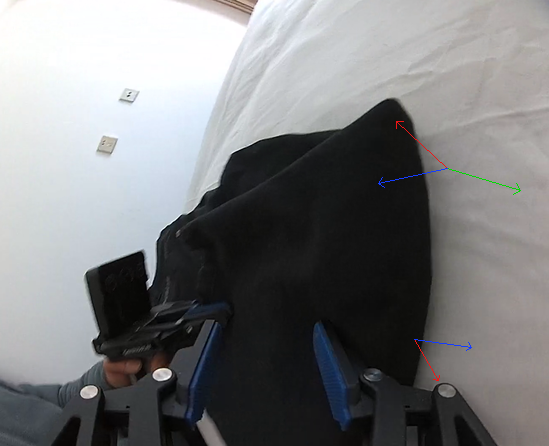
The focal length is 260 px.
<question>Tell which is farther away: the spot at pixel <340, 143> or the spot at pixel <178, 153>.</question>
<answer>the spot at pixel <178, 153></answer>
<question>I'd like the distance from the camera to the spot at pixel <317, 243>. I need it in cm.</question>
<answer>11.9 cm</answer>
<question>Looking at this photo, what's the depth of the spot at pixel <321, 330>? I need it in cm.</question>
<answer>10.2 cm</answer>
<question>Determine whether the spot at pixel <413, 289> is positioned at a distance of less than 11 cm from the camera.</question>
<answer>yes</answer>
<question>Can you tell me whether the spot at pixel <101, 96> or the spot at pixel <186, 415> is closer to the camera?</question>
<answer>the spot at pixel <186, 415></answer>
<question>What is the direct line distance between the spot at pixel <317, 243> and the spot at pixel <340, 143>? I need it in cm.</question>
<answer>4.9 cm</answer>
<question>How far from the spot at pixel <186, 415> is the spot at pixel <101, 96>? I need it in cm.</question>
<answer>162.5 cm</answer>
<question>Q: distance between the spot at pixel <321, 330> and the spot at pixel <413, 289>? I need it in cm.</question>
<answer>4.3 cm</answer>
